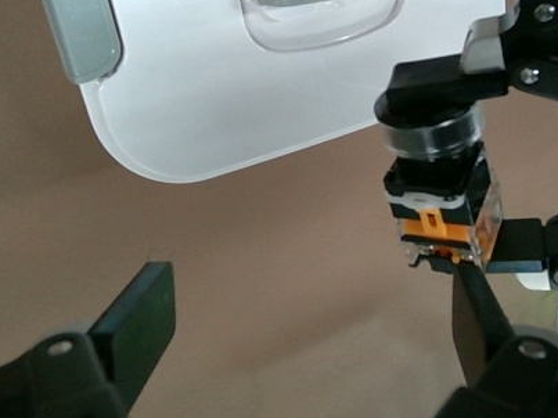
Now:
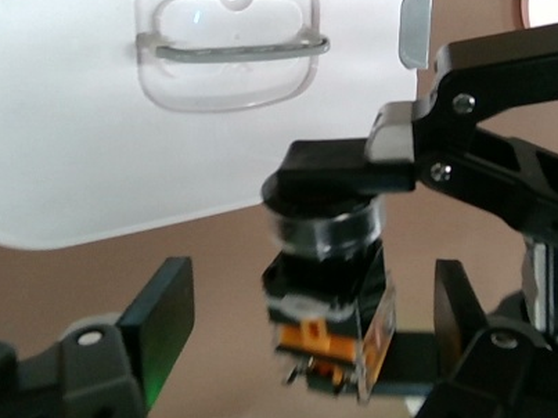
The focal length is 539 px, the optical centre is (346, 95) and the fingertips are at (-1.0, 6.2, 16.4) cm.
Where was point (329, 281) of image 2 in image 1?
[440, 178]
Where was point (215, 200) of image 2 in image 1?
[326, 127]
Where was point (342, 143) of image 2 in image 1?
[439, 60]
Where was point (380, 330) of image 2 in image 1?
[489, 217]
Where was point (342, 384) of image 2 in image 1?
[460, 262]
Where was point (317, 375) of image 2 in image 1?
[439, 257]
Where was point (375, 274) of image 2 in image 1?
[480, 170]
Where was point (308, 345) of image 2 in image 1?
[428, 232]
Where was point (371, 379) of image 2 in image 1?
[485, 258]
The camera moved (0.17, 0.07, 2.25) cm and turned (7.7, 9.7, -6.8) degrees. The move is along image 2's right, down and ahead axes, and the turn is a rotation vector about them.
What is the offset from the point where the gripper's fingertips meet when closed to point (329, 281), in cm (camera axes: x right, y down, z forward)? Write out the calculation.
Same point in image 1: (440, 178)
Lens distortion: small
Without the rotation = (440, 178) rotated by (-7.7, -9.7, 6.8) degrees = (334, 258)
Shift in y = 258 - 281 = -23 px
Pixels from centre = 258 - 95 = 163 px
Depth = (focal length * move down - pixels from centre * move ahead) / shift = (539 * 0.07 - 163 * 2.25) / (-23) = (37.73 - 366.75) / (-23) = -329.02 / (-23) = 14.3 cm
Right of the camera = (x - centre x) * depth / focal length = (329 - 346) * 14.3 / 539 = -0.5 cm
Down from the camera = (y - centre y) * depth / focal length = (281 - 95) * 14.3 / 539 = 4.9 cm
From the fingertips = (right, down, depth) - fingertips = (-0.5, 4.9, 14.3) - (-1.0, 6.2, 16.4) = (0.5, -1.3, -2.1) cm
Would closing now pinch that exact spot? maybe
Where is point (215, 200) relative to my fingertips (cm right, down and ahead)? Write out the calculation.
Same point in image 1: (326, 127)
Lens distortion: small
Without the rotation = (326, 127) rotated by (-7.7, -9.7, 6.8) degrees = (224, 194)
Shift in x = 224 - 215 = 9 px, too small to triangulate
Depth by eye: about 35.6 cm
Right of the camera = (x - centre x) * depth / focal length = (215 - 346) * 35.6 / 539 = -8.7 cm
Down from the camera = (y - centre y) * depth / focal length = (200 - 95) * 35.6 / 539 = 6.9 cm
From the fingertips = (right, down, depth) - fingertips = (-8.7, 6.9, 35.6) - (-1.0, 6.2, 16.4) = (-7.7, 0.7, 19.2) cm
Would closing now pinch that exact spot? no
